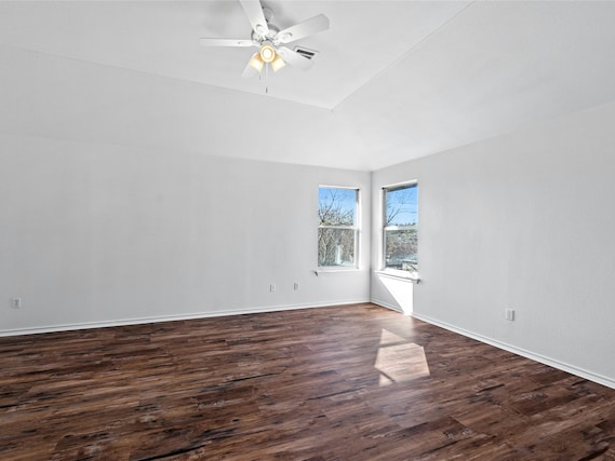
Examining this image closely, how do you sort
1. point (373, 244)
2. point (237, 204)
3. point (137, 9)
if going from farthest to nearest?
point (373, 244) > point (237, 204) > point (137, 9)

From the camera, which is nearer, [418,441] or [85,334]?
[418,441]

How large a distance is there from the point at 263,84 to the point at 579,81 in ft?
9.83

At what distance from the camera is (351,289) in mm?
5490

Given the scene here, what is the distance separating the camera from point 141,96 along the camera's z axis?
3.41 m

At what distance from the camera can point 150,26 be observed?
247 cm

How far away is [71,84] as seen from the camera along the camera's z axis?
123 inches

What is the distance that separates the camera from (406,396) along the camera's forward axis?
92.8 inches

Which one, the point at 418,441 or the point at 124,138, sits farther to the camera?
the point at 124,138

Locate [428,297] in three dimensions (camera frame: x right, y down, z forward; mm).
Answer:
(1752, 977, 4436)

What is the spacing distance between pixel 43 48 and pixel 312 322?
430 centimetres

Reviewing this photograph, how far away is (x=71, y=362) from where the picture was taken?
109 inches

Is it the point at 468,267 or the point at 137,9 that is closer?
the point at 137,9

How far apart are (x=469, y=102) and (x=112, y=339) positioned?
4.83 m

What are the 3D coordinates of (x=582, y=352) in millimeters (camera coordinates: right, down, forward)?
(2512, 1122, 2868)

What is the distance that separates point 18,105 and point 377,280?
555cm

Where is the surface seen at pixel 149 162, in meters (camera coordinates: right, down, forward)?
(-2.24, -0.96, 4.10)

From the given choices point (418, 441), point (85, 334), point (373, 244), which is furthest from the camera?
point (373, 244)

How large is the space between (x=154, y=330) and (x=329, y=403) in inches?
103

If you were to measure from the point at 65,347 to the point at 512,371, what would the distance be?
15.0 ft

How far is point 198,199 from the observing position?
14.4 ft

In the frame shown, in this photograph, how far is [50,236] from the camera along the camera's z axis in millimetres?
3587

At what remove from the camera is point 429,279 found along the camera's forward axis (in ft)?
14.5
